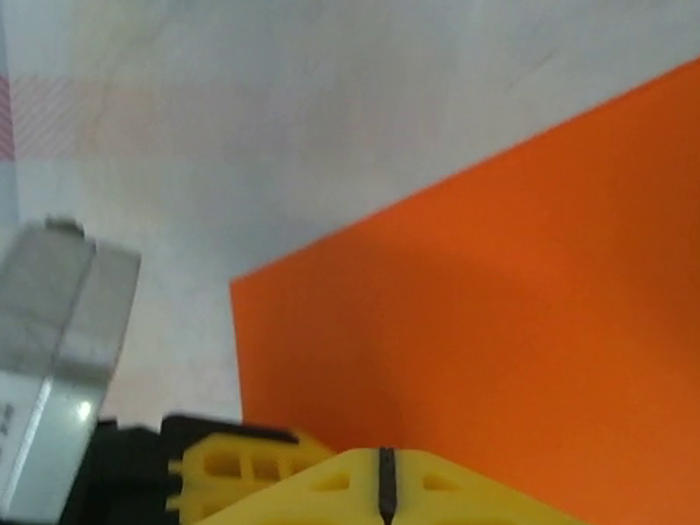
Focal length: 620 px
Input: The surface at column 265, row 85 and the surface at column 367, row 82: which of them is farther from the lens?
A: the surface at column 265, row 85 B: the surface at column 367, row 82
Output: A
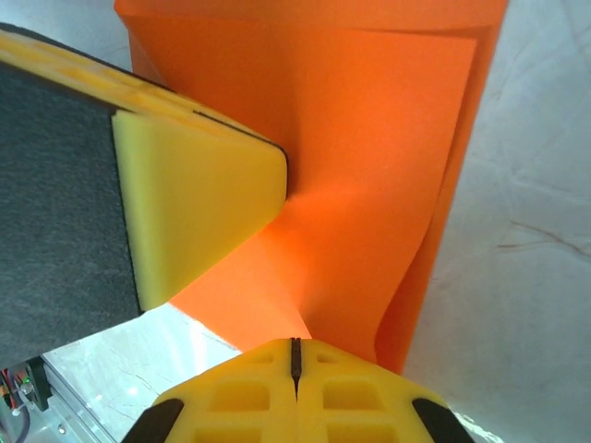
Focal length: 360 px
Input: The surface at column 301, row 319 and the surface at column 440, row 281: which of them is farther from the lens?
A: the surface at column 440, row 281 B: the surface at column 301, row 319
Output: B
